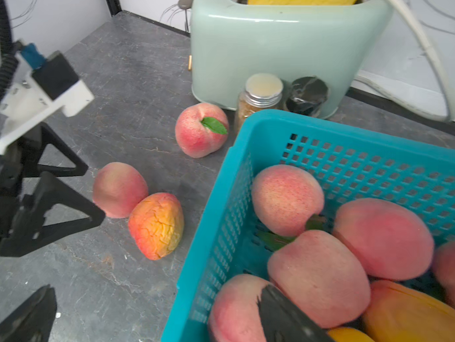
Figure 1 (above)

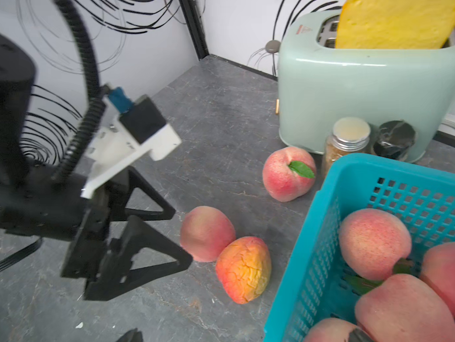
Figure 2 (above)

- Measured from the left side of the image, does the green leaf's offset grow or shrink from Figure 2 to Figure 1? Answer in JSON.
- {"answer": "shrink"}
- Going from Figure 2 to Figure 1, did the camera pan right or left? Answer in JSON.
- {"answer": "right"}
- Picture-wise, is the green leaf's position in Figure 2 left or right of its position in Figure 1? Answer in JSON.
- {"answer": "right"}
